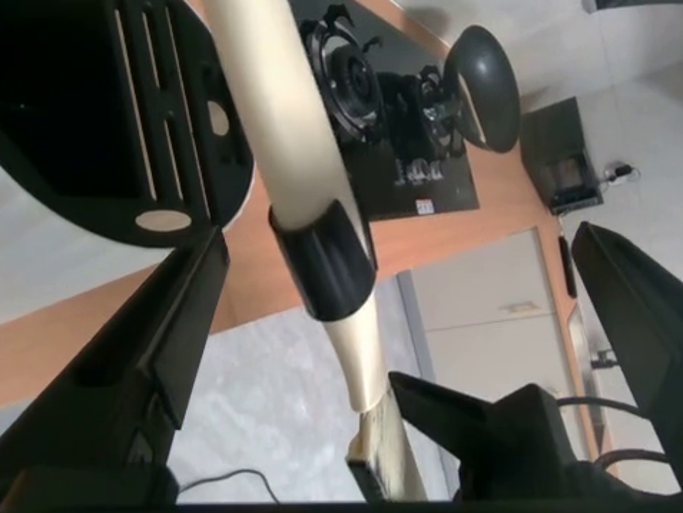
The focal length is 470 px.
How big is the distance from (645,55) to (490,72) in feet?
2.89

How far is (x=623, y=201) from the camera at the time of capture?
1749 millimetres

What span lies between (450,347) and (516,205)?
29.03 inches

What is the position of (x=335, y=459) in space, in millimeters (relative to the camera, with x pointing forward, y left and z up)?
(1864, 22, -811)

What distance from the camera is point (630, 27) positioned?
1.31 metres

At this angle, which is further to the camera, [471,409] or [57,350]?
[57,350]

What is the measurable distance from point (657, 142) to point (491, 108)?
1.06 metres

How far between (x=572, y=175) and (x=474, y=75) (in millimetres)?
820

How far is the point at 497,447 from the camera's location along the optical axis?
0.658 feet

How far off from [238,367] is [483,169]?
3.087ft

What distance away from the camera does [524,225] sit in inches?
57.88

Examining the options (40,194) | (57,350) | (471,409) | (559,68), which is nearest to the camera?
(40,194)

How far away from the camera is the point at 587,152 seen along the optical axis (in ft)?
5.19

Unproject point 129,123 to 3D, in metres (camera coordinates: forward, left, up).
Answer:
(0.211, 0.093, 0.058)

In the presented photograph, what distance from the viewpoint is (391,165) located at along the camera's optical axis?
75.9 cm

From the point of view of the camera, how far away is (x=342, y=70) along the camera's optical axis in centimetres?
64.6

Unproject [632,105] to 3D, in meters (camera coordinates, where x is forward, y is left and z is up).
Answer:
(1.712, -1.102, 0.574)

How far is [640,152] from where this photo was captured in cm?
171.0

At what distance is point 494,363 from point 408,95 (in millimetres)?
1304

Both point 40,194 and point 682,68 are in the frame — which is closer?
point 40,194

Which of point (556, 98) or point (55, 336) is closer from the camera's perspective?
point (55, 336)

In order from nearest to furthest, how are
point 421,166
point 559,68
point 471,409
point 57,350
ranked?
1. point 471,409
2. point 57,350
3. point 421,166
4. point 559,68

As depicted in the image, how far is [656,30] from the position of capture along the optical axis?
1.35 metres
